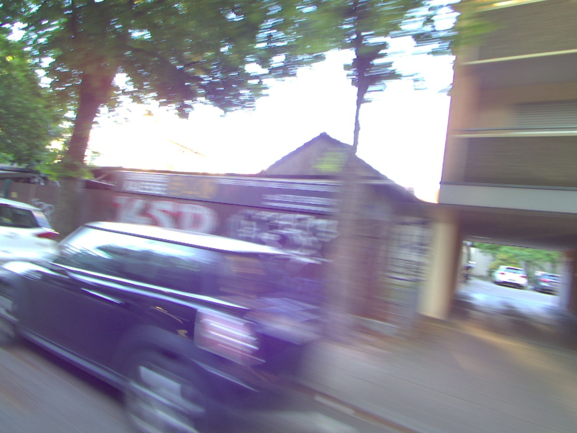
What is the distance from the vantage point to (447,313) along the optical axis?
9432 mm

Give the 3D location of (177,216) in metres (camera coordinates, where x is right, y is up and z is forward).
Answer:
(-2.75, 0.00, 8.65)

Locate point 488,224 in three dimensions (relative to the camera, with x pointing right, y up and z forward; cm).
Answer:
(583, -23, 1071)

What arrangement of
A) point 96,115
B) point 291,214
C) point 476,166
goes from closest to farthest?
point 291,214 → point 476,166 → point 96,115

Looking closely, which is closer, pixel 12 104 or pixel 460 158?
pixel 460 158

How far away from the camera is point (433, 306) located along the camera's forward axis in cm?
844

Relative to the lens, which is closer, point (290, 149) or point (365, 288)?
point (365, 288)

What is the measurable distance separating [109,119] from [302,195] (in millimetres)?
7900

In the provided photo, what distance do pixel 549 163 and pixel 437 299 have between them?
137 inches

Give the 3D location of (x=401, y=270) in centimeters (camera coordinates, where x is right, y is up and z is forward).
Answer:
(282, -130, 901)

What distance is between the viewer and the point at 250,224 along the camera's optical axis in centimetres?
756

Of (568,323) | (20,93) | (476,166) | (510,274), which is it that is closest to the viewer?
(476,166)

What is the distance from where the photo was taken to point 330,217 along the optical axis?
22.0 feet

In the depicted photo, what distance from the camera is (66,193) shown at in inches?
378

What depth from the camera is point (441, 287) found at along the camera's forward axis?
840 centimetres

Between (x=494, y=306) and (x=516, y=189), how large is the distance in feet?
24.1

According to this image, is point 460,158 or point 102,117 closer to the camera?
point 460,158

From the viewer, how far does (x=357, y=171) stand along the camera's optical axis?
18.1 ft

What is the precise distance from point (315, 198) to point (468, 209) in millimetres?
3927

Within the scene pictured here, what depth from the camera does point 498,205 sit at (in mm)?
7381

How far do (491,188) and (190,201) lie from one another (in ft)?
21.5

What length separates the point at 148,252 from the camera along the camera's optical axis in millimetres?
2809

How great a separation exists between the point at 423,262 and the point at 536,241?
8054mm
